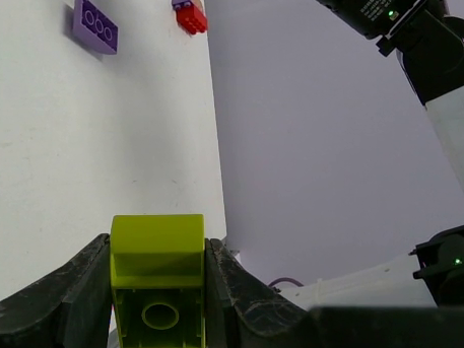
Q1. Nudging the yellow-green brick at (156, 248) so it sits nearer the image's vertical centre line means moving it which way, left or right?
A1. right

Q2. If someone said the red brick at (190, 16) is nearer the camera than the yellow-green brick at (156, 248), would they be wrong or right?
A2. wrong

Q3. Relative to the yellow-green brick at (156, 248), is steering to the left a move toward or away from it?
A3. toward

